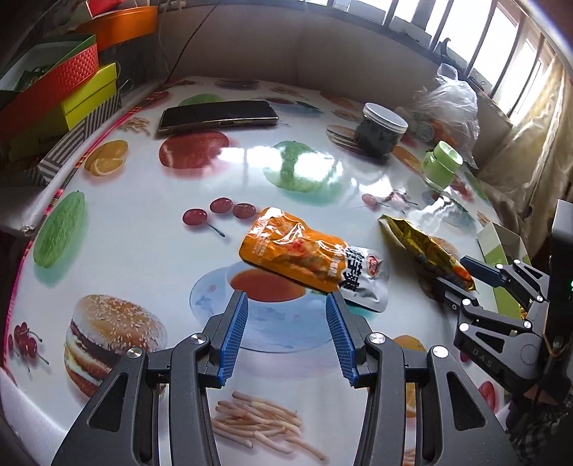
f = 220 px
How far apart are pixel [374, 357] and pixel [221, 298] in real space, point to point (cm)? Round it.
10 centimeters
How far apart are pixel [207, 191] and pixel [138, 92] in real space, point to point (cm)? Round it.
39 centimeters
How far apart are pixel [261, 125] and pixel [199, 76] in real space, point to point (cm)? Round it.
29 centimeters
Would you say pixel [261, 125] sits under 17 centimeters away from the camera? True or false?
false
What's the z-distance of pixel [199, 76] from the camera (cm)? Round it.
37 centimeters
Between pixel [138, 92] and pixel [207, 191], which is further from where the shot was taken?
pixel [138, 92]
